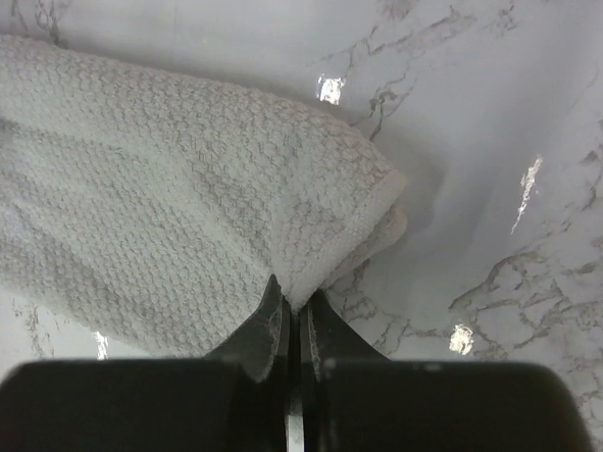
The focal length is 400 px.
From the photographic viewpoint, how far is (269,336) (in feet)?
0.29

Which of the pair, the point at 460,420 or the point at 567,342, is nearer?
the point at 460,420

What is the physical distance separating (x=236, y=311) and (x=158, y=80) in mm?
93

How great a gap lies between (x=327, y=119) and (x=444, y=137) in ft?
0.12

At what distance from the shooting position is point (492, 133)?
4.63 inches

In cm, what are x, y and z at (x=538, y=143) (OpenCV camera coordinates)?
(6.8, -2.4, 11.4)

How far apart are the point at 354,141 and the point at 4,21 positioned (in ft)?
0.58

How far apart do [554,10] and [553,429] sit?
113 millimetres

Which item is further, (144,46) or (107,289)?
(107,289)

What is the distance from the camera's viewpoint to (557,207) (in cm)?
11.6

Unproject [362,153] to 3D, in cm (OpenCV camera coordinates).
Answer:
(1.9, -2.2, 12.2)

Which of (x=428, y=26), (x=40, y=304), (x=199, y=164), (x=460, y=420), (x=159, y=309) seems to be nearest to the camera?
(x=460, y=420)

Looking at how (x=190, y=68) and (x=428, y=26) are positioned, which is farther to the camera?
(x=190, y=68)

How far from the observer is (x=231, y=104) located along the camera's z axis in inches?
5.38

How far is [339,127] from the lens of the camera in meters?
0.13

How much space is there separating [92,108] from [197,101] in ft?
0.15

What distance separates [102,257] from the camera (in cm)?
18.0

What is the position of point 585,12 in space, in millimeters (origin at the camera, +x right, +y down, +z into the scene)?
(73, -55, 102)

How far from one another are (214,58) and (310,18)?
0.04 m

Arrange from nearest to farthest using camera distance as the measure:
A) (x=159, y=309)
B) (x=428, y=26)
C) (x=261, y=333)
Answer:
(x=261, y=333)
(x=428, y=26)
(x=159, y=309)

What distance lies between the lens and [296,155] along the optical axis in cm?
12.9

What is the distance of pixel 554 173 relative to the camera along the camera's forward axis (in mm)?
114

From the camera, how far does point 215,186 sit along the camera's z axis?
0.15 m
